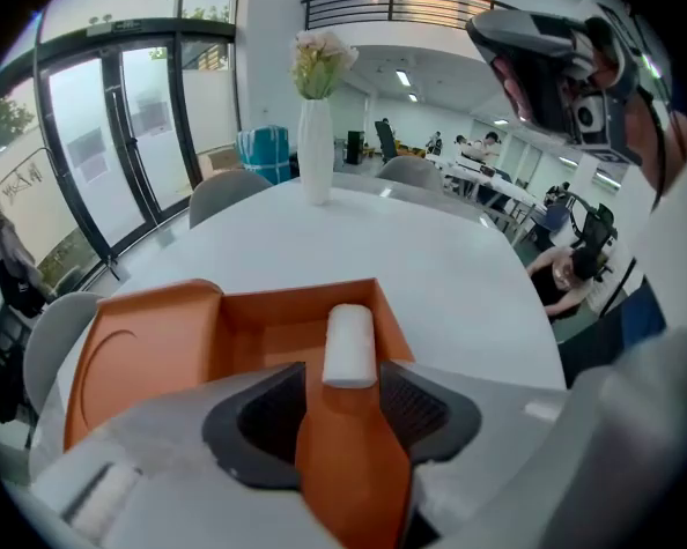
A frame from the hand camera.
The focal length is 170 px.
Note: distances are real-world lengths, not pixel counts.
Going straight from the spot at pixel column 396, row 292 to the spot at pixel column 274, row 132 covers 2.18m.
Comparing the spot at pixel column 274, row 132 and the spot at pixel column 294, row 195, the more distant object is the spot at pixel column 274, row 132.
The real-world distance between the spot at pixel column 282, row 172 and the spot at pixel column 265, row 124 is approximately 1.29m.
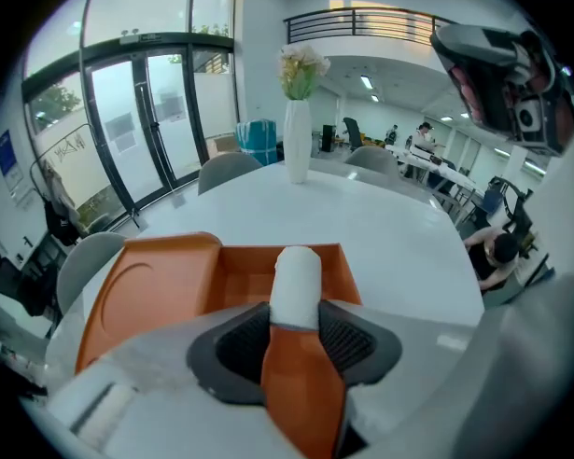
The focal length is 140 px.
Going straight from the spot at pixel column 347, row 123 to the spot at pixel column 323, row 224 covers 1.83m.
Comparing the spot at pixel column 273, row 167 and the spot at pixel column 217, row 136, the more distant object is the spot at pixel column 217, row 136.
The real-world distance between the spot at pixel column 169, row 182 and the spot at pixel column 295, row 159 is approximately 2.64m.
